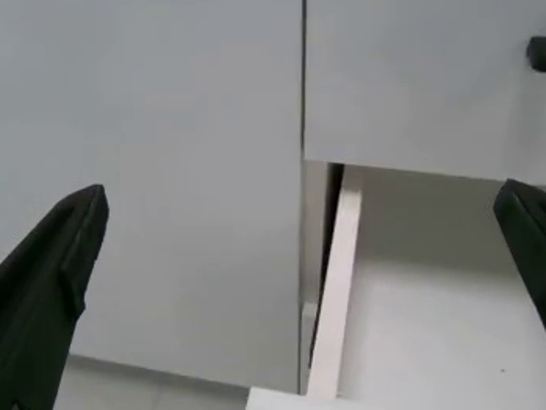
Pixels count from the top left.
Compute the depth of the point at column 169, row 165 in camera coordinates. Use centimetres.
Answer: Around 42.5cm.
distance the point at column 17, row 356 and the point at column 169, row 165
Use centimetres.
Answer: Around 35.3cm, point to point.
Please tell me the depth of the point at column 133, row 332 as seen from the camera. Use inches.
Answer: Approximately 24.2in.
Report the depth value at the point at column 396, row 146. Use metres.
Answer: The point at column 396, row 146 sits about 0.372m away.
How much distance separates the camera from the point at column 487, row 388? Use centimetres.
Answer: I'd estimate 44.0cm.
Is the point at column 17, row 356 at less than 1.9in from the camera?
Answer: No
